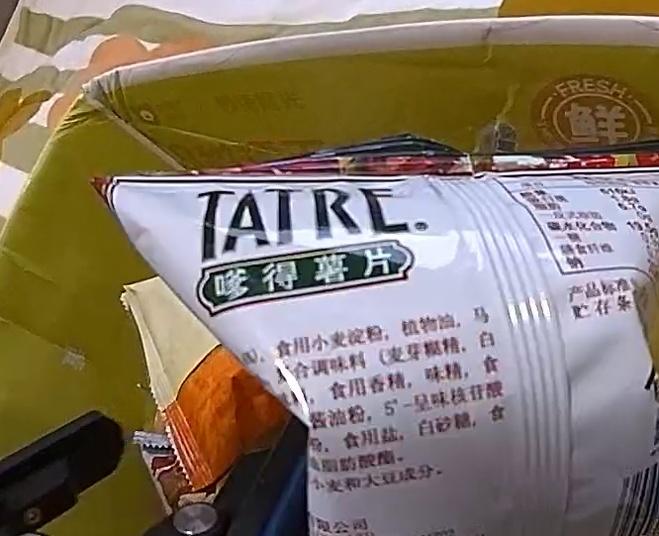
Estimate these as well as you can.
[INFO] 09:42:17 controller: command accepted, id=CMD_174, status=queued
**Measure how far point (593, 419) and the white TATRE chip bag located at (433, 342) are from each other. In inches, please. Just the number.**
1.1

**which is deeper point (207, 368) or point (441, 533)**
point (207, 368)

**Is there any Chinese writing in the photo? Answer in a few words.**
Yes, there is.

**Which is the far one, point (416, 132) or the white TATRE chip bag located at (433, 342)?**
point (416, 132)

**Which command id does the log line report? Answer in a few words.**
CMD_174

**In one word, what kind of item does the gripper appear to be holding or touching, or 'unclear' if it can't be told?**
Unclear

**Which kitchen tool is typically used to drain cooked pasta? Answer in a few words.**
A colander

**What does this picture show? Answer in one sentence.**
A white snack bag with Chinese text sits in a green cardboard box with other packets, with dark gripper parts at the lower left.

